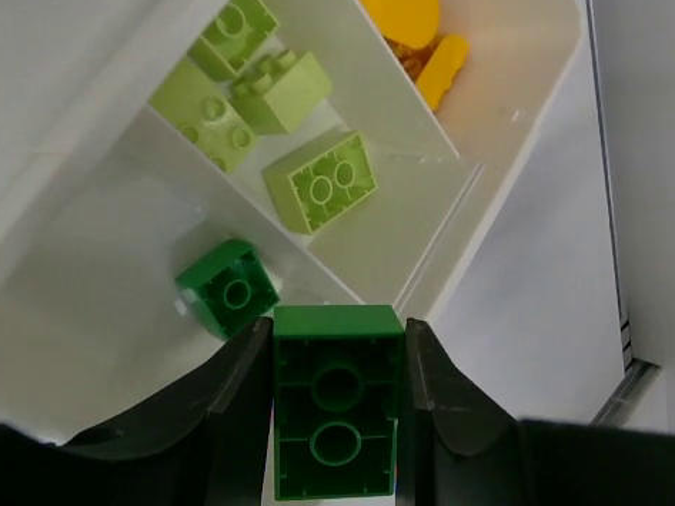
Q: As seen in the photo, which lies farther from the camera: the surface at column 581, row 261 or the dark green brick at column 337, row 402?
A: The surface at column 581, row 261 lies farther out.
Q: the depth at the surface at column 357, row 388, in centimetres? Roughly is fine.
A: About 13 cm from the camera.
Q: Camera-to-surface at column 465, row 52 range, in centimetres? Roughly is fine.
A: Depth: 30 cm.
Q: Give me the range from the camera to the surface at column 410, row 247. Use centimetres. Roughly is fine.
A: It's about 25 cm away.
Q: How far from the camera would you say the surface at column 388, row 124 is, in centimetres? Roughly is fine.
A: The camera is 27 cm from the surface at column 388, row 124.
Q: In this picture, how far from the camera is the surface at column 151, row 455, in centimetres? Roughly is fine.
A: Approximately 6 cm.
Q: Please report the distance between the lens and the surface at column 493, row 87. Use centimetres. Roughly is fine.
A: About 28 cm from the camera.
